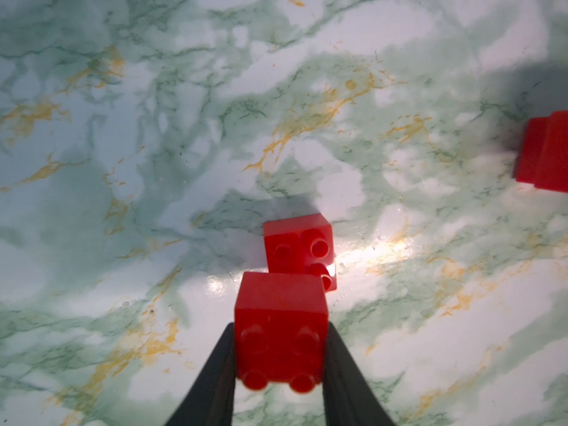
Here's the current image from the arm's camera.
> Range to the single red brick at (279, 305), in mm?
85 mm.
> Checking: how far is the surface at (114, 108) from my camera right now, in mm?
104 mm.
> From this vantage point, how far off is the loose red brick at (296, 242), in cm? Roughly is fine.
11 cm.
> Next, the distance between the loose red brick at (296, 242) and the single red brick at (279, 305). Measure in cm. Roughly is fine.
3 cm.
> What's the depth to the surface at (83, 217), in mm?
114 mm.
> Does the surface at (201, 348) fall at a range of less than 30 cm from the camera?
Yes.
